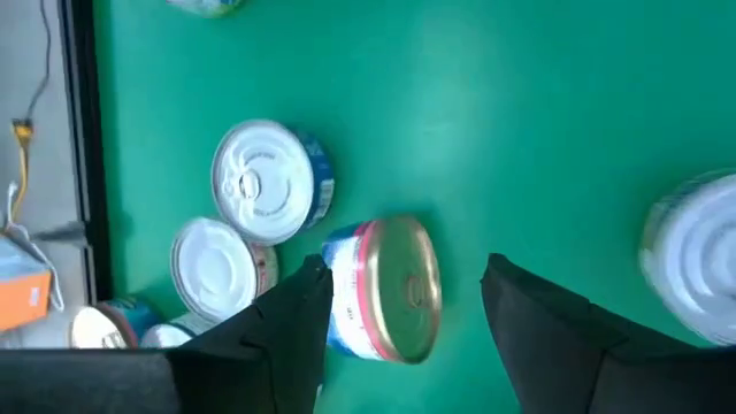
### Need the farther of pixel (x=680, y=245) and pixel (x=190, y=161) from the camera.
Of pixel (x=680, y=245) and pixel (x=190, y=161), the one farther from the camera is pixel (x=190, y=161).

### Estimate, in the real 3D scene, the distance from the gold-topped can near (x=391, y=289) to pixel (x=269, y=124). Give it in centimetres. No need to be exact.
Between the gold-topped can near (x=391, y=289) and pixel (x=269, y=124), the distance is 14 cm.

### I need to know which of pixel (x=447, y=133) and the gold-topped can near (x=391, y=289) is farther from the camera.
Between pixel (x=447, y=133) and the gold-topped can near (x=391, y=289), the one lying at greater depth is pixel (x=447, y=133).

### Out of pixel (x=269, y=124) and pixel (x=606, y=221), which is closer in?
From the camera's viewpoint, the closer of pixel (x=269, y=124) and pixel (x=606, y=221) is pixel (x=606, y=221).

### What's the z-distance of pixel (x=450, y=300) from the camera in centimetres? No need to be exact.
The camera depth at pixel (x=450, y=300) is 26 cm.

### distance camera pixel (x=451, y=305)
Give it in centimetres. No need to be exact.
From where the picture was taken, pixel (x=451, y=305) is about 26 cm away.

